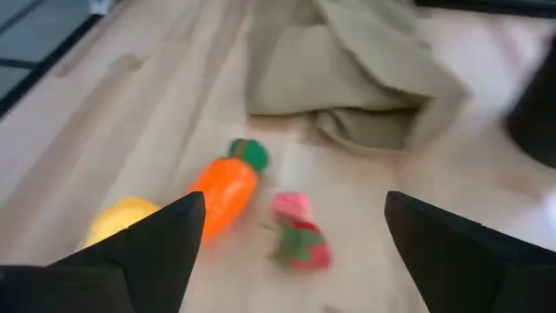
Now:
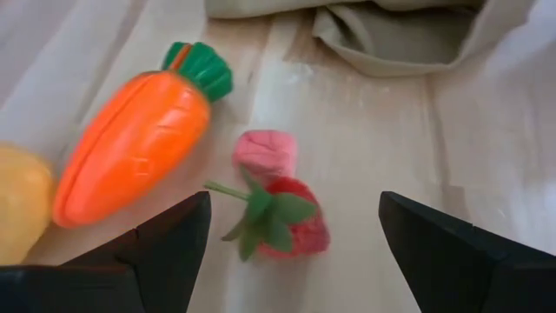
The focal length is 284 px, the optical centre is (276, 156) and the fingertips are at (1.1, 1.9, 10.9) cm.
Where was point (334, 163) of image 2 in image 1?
[334, 212]
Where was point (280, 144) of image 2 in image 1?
[300, 201]
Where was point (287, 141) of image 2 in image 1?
[305, 199]
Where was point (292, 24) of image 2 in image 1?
[302, 119]
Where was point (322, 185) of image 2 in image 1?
[327, 226]
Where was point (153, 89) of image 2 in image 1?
[226, 169]
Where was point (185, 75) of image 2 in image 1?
[244, 160]
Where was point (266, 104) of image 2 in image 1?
[289, 174]
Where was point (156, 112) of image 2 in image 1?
[229, 182]
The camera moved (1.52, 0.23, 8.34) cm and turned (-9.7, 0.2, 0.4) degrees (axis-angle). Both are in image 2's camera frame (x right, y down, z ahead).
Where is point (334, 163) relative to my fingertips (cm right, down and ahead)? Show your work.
In image 1: (334, 212)
Lens distortion: small
Corrected for the turn = (334, 212) rotated by (9.7, -0.2, -0.4) degrees = (332, 163)
Shift in x = 332 - 334 = -2 px, too small to triangulate
Depth ≈ 14.0 cm
Right of the camera = (x - centre x) · depth / focal length = (334 - 276) · 14.0 / 284 = 2.9 cm
Down from the camera = (y - centre y) · depth / focal length = (163 - 156) · 14.0 / 284 = 0.3 cm
From the fingertips = (right, down, depth) - fingertips = (2.9, 0.3, 14.0) - (1.1, 1.9, 10.9) = (1.8, -1.6, 3.1) cm
Between the fingers? no
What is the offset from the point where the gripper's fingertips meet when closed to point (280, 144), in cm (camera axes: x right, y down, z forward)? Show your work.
In image 1: (300, 201)
Lens distortion: small
Corrected for the turn = (300, 201) rotated by (9.7, -0.2, -0.4) degrees = (299, 152)
Shift in x = 299 - 280 = 19 px
Pixels from centre = 299 - 276 = 23 px
Depth = (focal length · move right - pixels from centre · move ahead) / shift = (284 · 1.52 - 23 · 8.34) / 19 = (431.68 - 191.82) / 19 = 239.86 / 19 = 12.6 cm
Right of the camera = (x - centre x) · depth / focal length = (280 - 276) · 12.6 / 284 = 0.2 cm
Down from the camera = (y - centre y) · depth / focal length = (144 - 156) · 12.6 / 284 = -0.5 cm
From the fingertips = (right, down, depth) - fingertips = (0.2, -0.5, 12.6) - (1.1, 1.9, 10.9) = (-0.9, -2.4, 1.7) cm
Between the fingers? no
